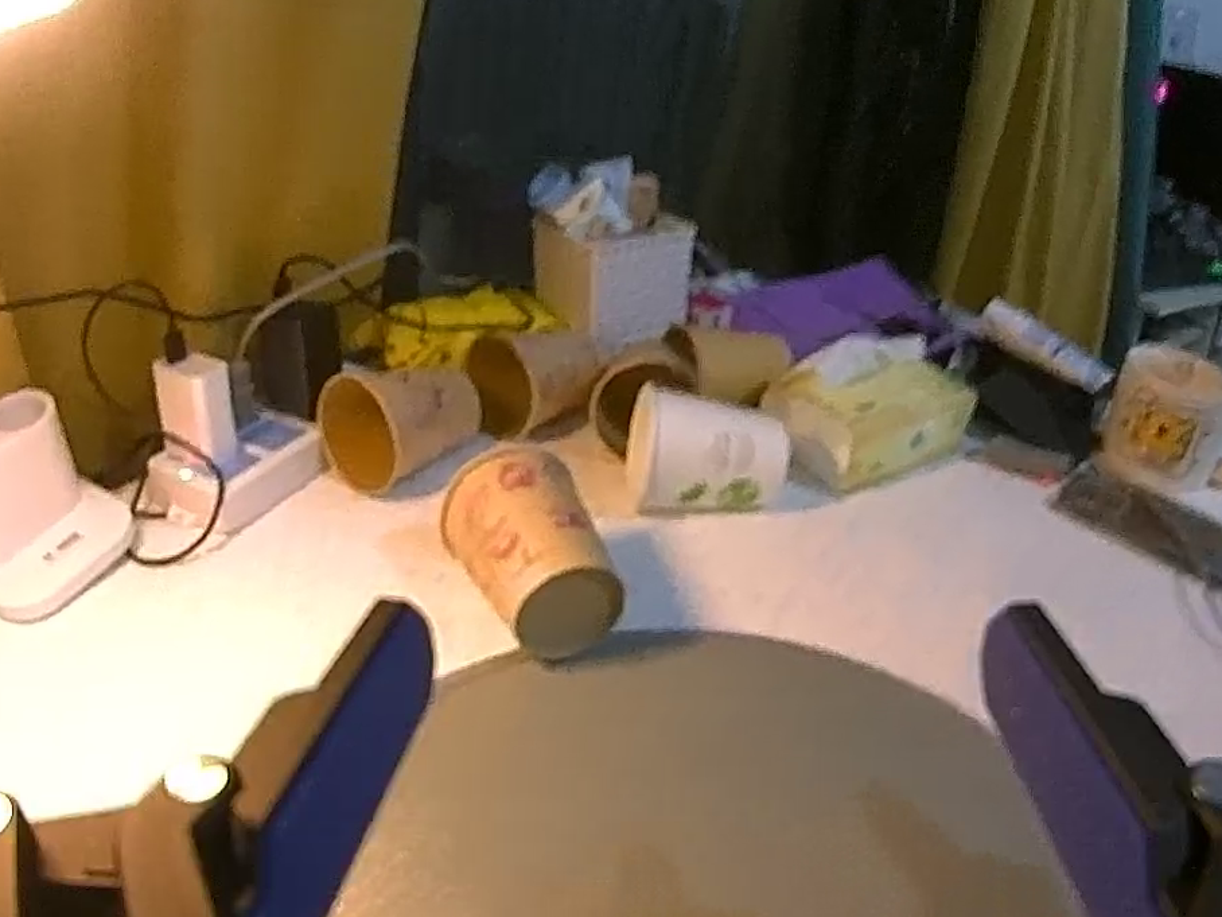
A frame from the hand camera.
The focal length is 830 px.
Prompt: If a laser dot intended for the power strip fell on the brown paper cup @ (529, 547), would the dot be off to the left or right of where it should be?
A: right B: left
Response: A

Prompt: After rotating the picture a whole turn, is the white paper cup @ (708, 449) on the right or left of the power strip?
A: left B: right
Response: B

